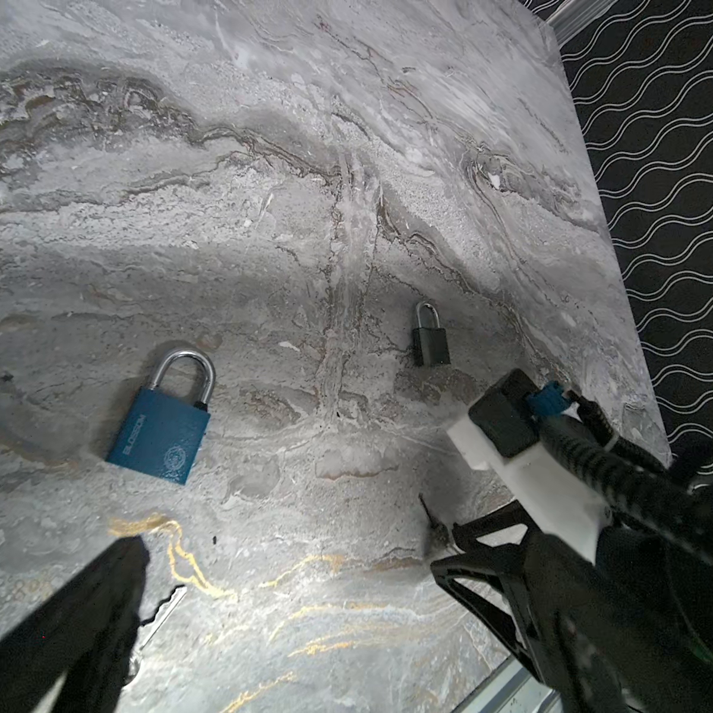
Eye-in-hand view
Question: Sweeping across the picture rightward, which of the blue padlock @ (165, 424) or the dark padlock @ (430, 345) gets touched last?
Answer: The dark padlock

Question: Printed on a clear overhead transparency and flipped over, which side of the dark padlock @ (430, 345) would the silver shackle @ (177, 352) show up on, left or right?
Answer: Right

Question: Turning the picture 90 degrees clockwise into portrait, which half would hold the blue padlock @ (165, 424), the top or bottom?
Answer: Top

